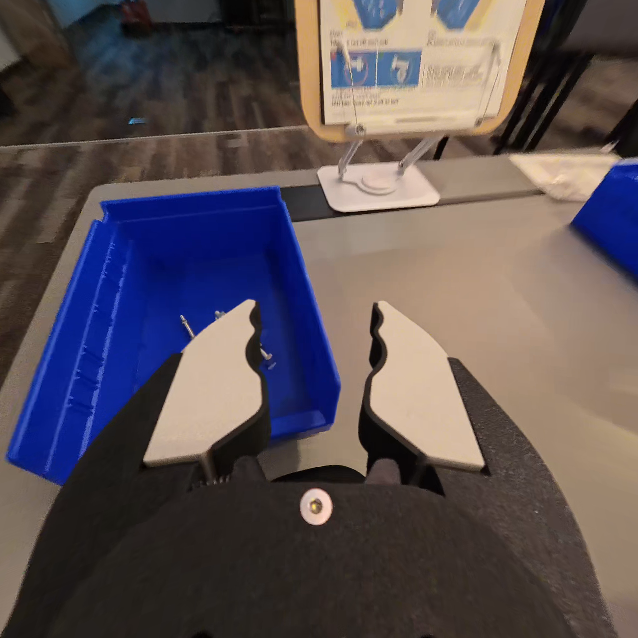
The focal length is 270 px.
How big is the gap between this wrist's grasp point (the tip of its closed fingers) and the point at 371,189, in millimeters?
471

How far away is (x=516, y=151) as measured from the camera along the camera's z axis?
2.220 m

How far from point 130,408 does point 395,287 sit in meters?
0.369

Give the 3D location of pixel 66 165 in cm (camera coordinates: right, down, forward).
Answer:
(-185.7, -112.7, 197.2)

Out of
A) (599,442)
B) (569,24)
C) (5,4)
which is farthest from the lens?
(5,4)

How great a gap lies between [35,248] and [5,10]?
3931 millimetres

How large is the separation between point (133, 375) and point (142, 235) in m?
0.181

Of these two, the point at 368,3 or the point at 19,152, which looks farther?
the point at 19,152

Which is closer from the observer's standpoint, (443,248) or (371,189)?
(443,248)

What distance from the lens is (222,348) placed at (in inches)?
3.65

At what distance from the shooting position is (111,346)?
0.877 ft

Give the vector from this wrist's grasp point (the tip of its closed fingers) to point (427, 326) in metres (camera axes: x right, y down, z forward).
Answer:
(0.146, 0.017, 0.213)

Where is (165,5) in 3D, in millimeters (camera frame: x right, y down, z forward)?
(-2518, -5147, 4394)

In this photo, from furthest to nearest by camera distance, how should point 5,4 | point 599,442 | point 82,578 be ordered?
1. point 5,4
2. point 599,442
3. point 82,578

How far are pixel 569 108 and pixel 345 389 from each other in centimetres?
450.1

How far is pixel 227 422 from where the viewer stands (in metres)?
0.068

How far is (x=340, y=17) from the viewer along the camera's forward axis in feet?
1.046

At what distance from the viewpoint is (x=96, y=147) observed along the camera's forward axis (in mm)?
2153

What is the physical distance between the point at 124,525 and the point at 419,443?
0.063 m

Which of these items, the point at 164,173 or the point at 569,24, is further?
the point at 164,173

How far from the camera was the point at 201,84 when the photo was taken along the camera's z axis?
311.9 cm

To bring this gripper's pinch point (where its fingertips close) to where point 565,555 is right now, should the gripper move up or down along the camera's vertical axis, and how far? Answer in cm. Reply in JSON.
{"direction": "down", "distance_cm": 5.0}

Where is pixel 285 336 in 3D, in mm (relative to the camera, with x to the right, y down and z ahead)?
(-42, 22, 338)

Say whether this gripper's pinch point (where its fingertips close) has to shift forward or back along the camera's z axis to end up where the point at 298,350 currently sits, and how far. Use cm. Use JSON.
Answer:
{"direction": "forward", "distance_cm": 18.3}

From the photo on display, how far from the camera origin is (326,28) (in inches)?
12.63

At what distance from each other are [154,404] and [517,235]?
597 mm

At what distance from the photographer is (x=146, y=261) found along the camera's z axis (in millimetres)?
375
